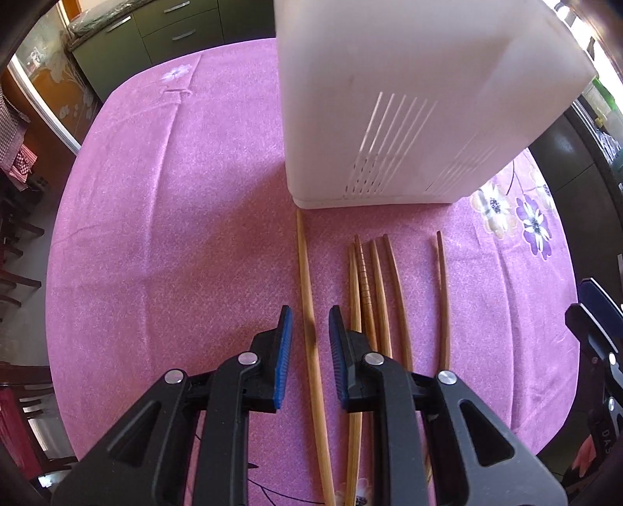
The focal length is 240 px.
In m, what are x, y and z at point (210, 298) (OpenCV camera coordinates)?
(-0.060, 0.026, 0.135)

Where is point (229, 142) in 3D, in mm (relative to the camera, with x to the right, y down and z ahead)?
(-64, -90, 168)

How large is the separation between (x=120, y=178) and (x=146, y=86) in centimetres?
16.4

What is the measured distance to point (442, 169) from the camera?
110 mm

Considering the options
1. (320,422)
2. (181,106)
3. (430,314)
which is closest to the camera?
(320,422)

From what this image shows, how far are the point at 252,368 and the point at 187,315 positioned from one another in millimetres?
80

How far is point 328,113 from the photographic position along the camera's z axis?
7.2 centimetres

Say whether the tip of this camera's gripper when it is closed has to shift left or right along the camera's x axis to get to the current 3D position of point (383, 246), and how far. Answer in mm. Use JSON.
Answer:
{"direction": "right", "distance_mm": 48}

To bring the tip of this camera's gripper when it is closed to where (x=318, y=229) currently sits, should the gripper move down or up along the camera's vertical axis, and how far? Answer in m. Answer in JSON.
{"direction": "up", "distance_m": 0.051}

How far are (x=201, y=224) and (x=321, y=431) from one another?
153 millimetres

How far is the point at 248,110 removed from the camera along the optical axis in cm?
18.0

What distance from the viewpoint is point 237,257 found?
0.469 ft

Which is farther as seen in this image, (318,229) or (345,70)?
(318,229)

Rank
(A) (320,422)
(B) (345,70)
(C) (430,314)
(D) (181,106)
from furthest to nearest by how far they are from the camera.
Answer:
(D) (181,106)
(C) (430,314)
(A) (320,422)
(B) (345,70)

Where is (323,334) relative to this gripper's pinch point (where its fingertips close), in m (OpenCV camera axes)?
(0.008, 0.011, 0.003)

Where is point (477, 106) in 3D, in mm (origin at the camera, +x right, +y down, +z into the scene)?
(65, -57, 61)

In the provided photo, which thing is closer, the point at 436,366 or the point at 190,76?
the point at 436,366

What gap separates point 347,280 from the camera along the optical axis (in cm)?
14.2

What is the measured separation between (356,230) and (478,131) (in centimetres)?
9.6

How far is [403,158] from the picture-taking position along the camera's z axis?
100 mm

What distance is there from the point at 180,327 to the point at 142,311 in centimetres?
3.3

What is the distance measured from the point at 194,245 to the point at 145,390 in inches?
4.26

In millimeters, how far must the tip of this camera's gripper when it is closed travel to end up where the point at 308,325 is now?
6

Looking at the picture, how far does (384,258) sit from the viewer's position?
14.7cm

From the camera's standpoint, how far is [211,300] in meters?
0.135

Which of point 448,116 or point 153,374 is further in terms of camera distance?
point 153,374

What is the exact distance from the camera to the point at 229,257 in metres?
0.143
